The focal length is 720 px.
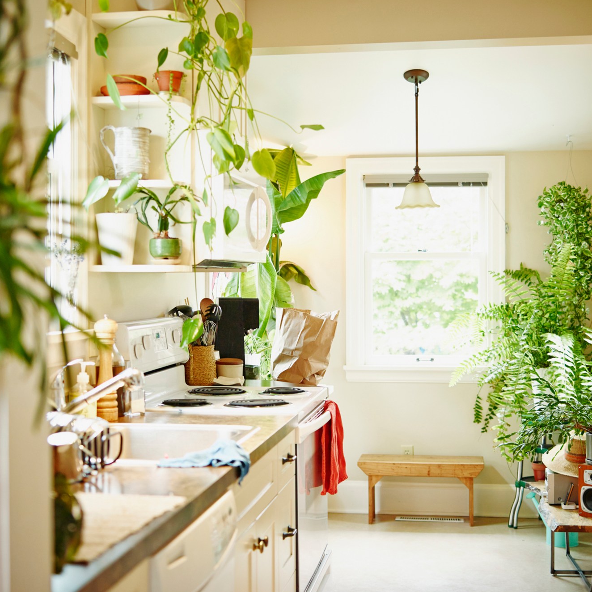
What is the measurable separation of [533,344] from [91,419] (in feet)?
9.85

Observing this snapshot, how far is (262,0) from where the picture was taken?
117 inches

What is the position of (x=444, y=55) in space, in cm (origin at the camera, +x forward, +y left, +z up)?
(355, -73, 118)

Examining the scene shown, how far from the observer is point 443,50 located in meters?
3.52

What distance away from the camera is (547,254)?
4391mm

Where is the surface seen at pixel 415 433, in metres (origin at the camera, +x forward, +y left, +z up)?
(4.72, -0.78, -0.89)

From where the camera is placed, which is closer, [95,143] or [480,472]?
[95,143]

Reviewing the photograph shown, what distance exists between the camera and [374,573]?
144 inches

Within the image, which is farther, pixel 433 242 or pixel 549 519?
pixel 433 242

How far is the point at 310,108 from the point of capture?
4143 millimetres

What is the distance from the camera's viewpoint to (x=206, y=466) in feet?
5.40

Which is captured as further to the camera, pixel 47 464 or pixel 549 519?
pixel 549 519

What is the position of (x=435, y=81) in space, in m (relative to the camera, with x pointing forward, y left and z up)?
(3.84, -0.74, 1.14)

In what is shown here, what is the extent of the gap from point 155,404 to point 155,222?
0.71 meters

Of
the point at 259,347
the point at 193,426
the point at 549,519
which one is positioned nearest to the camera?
the point at 193,426

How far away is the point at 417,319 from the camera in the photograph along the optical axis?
4826 mm

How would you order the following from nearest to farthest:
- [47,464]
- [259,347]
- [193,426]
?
[47,464] → [193,426] → [259,347]

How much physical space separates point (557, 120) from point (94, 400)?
341 cm

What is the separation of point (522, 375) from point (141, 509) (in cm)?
302

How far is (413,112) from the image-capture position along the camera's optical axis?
13.8 ft

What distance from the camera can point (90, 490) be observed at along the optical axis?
147 centimetres

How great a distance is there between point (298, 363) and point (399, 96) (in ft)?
5.63

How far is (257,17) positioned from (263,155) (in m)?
1.25
